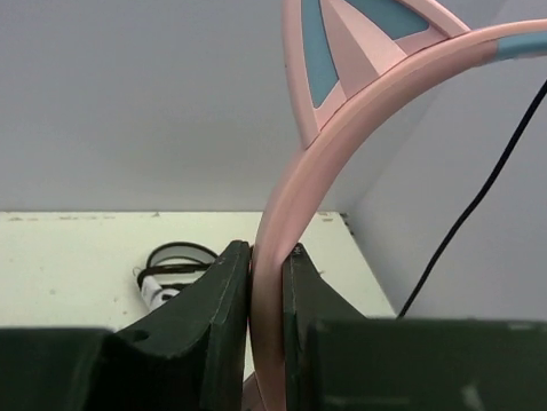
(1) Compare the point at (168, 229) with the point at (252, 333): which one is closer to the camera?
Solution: the point at (252, 333)
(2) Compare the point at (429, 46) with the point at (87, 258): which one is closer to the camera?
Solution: the point at (429, 46)
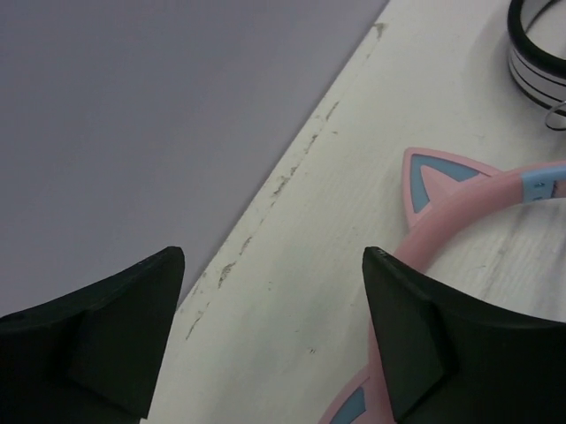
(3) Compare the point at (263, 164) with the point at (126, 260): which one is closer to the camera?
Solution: the point at (126, 260)
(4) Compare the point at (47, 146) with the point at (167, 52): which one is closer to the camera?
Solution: the point at (47, 146)
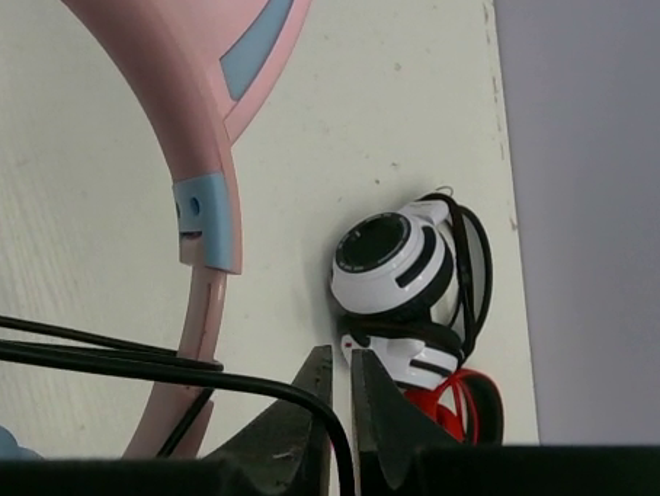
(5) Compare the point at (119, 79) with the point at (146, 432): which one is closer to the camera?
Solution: the point at (146, 432)
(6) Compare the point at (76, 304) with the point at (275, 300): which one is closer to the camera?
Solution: the point at (76, 304)
